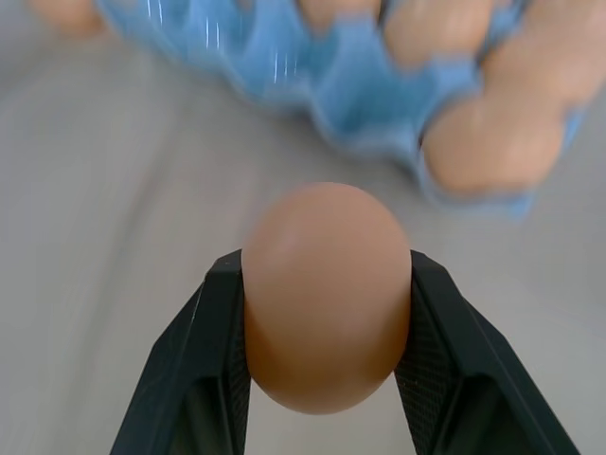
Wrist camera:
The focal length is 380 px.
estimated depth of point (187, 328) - 0.064 m
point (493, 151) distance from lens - 0.143 m
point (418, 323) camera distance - 0.068 m
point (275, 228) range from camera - 0.075 m
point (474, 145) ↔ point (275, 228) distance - 0.108 m
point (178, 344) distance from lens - 0.062 m
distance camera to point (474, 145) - 0.146 m
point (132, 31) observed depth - 0.186 m
